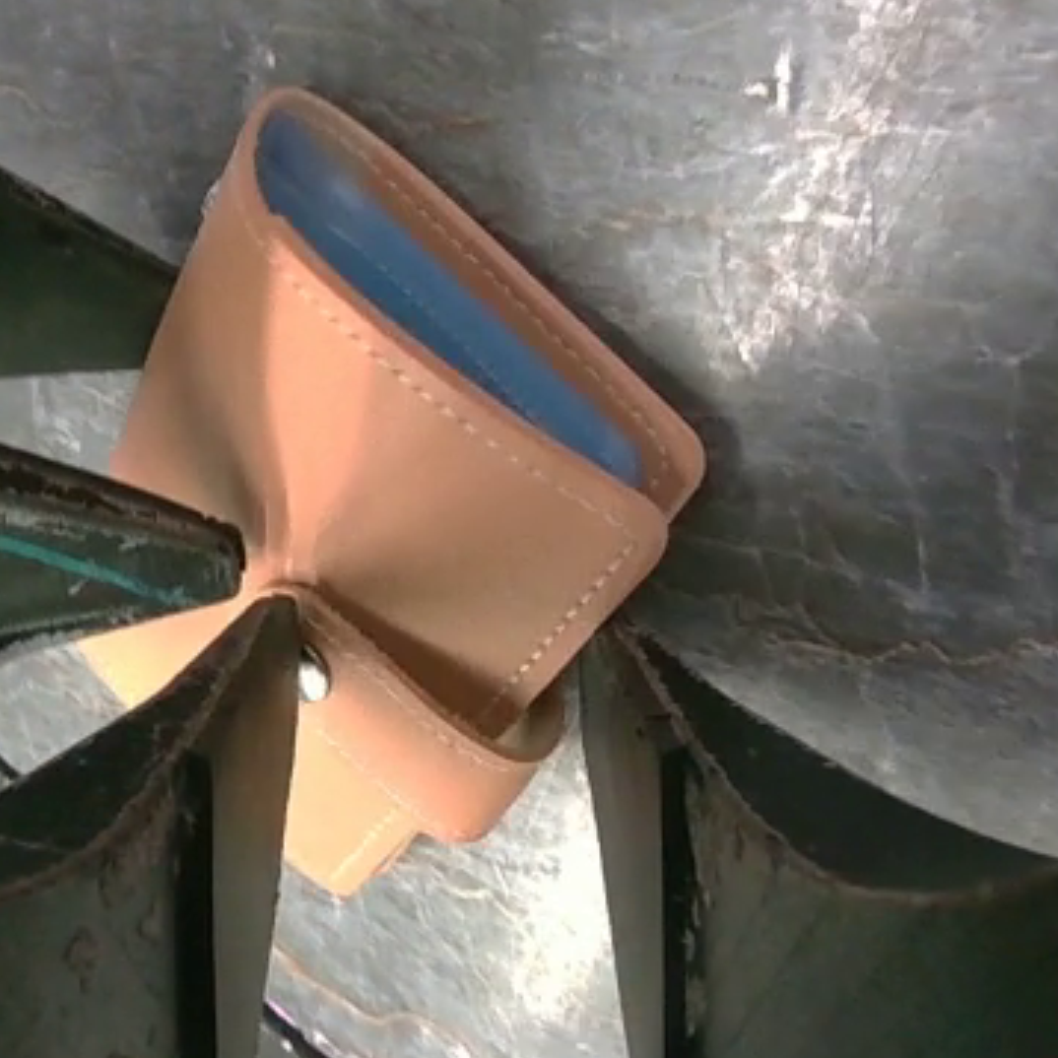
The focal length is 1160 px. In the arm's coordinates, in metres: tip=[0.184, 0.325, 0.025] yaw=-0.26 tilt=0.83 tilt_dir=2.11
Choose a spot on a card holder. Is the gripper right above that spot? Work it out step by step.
Card holder: at (435, 459)
Going straight down, the gripper lands at: (436, 628)
Offset right in the image: about 0.005 m
Offset up in the image: about 0.025 m
Image right, in the arm's axes = (cos(yaw), sin(yaw)) = (cos(-0.26), sin(-0.26)) = (0.966, -0.257)
Image up, in the arm's axes = (-sin(yaw), cos(yaw)) = (0.257, 0.966)
Move = offset right * image right + offset up * image up = 0.005 * (0.966, -0.257) + 0.025 * (0.257, 0.966) = (0.011, 0.023) m
Target = tip + move = (0.184, 0.325) + (0.011, 0.023) = (0.195, 0.348) m
Distance to move = sqrt(0.011^2 + 0.023^2) = 0.025 m
Lined up (within 0.02 m)? 0.025 >= 0.02, so no
